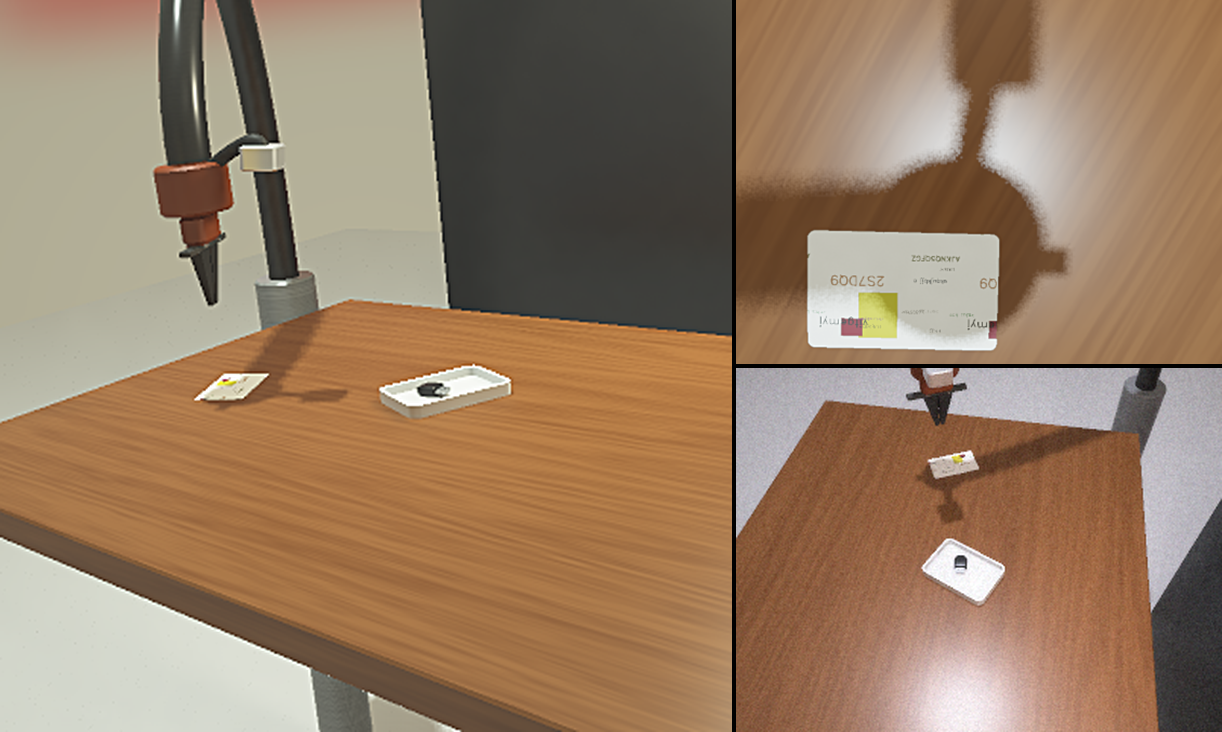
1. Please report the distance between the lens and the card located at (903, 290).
Depth: 0.236 m.
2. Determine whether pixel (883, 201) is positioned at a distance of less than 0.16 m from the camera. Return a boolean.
false
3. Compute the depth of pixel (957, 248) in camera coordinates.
I'd estimate 0.234 m.
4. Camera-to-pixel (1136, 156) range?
Approximately 0.229 m.
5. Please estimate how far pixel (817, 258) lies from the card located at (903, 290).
That's roughly 0.041 m.
